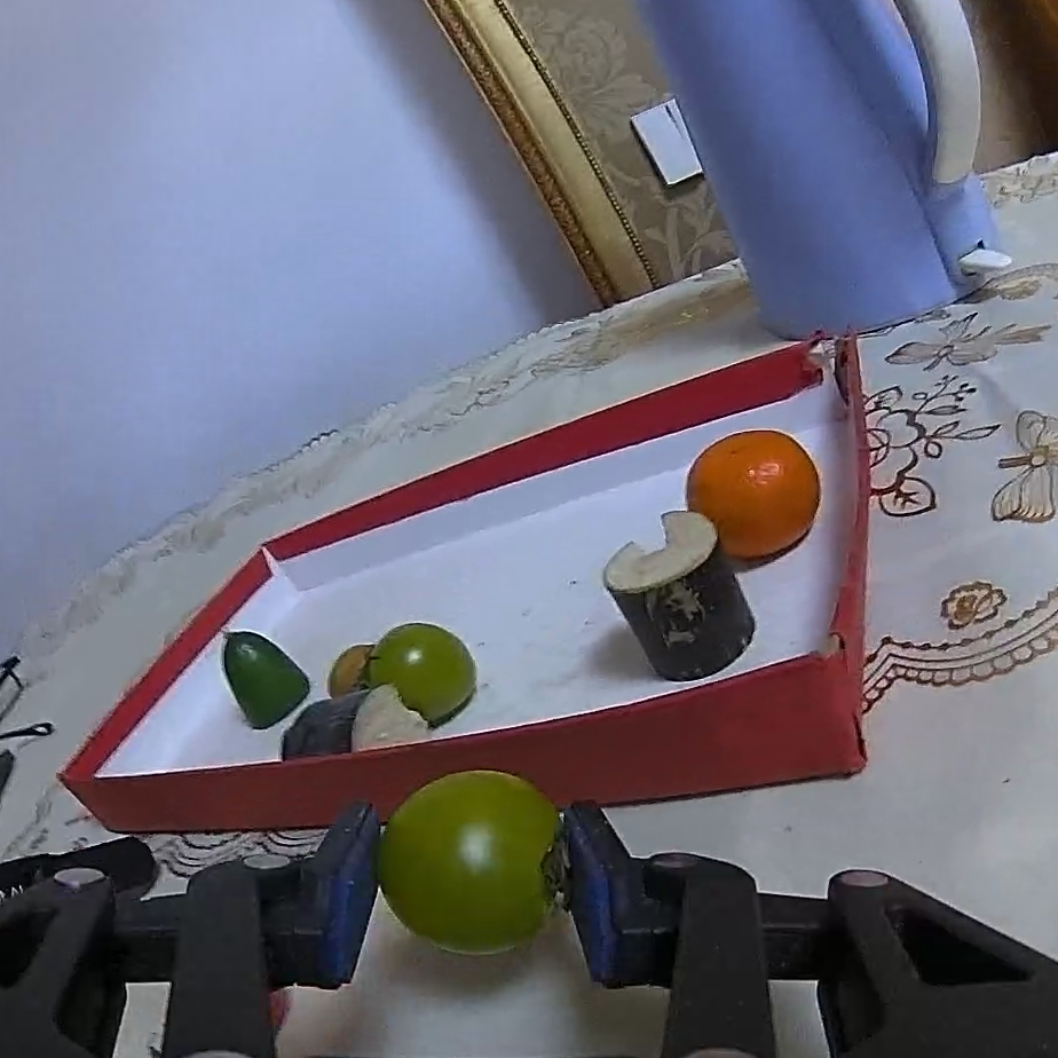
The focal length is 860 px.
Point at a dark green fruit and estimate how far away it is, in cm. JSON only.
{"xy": [464, 853], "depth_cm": 12.8}
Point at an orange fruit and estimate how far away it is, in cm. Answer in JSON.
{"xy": [756, 486], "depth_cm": 24.8}
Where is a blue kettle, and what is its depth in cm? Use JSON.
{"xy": [833, 113], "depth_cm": 32.1}
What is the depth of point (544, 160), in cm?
83.1
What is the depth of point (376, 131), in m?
0.92
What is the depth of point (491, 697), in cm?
28.1
